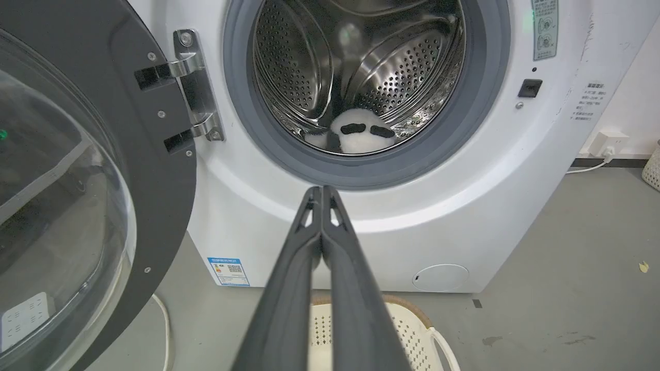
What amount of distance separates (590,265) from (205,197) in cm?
94.4

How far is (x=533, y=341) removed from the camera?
0.50m

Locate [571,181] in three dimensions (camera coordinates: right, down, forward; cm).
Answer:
(89.1, 1.0, 87.8)

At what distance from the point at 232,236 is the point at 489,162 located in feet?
1.47

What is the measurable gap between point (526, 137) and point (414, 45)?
381 mm

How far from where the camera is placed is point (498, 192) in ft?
1.22

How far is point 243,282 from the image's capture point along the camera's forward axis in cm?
57.0

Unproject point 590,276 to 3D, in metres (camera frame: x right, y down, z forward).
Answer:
(0.675, 0.251, 0.604)

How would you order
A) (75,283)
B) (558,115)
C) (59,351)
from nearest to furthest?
1. (59,351)
2. (75,283)
3. (558,115)

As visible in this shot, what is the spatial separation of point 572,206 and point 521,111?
747 millimetres

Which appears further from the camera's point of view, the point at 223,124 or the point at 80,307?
the point at 223,124

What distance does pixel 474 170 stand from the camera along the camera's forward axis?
375mm

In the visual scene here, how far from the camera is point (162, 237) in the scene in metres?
0.32

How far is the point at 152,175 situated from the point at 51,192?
0.280ft

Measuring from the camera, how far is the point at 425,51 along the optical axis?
602mm

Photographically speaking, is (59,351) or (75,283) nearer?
(59,351)

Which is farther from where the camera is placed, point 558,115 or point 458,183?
point 458,183

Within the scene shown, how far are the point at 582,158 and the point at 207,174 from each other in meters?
1.26

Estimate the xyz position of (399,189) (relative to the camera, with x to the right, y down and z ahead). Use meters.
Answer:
(0.118, 0.018, 0.408)

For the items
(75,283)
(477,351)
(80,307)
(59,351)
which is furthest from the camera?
(477,351)

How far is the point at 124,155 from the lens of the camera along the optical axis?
0.813 feet

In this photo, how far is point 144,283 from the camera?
31.0 centimetres

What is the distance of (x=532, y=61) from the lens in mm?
281
